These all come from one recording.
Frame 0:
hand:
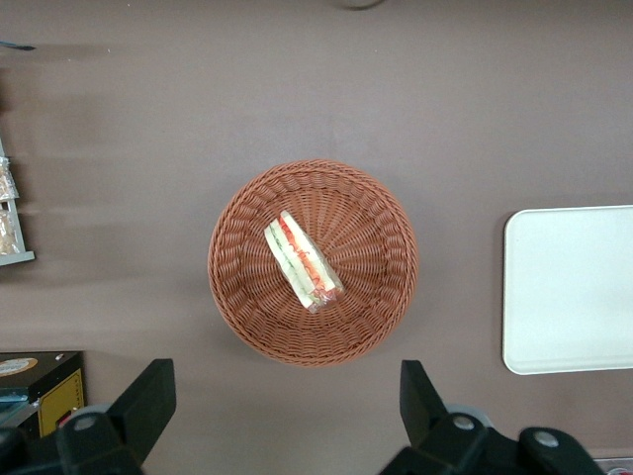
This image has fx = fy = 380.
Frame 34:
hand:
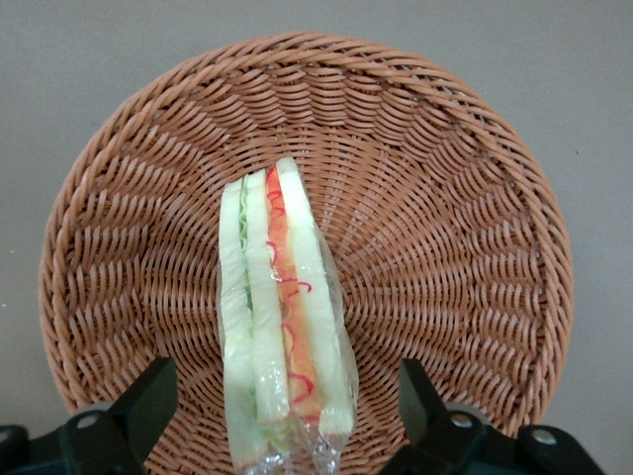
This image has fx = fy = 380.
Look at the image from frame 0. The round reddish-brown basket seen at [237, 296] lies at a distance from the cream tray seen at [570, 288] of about 521 mm.
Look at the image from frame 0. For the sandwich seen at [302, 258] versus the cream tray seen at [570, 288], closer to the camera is the sandwich.
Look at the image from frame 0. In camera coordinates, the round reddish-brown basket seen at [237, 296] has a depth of 565 mm.
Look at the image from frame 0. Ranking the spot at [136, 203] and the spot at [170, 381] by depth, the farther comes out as the spot at [136, 203].
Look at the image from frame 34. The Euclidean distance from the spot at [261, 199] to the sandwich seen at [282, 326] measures 73 mm.
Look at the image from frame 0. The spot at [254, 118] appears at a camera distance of 565 mm.
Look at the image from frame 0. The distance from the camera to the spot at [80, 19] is 544 mm.
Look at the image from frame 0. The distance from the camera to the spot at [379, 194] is 524 mm.
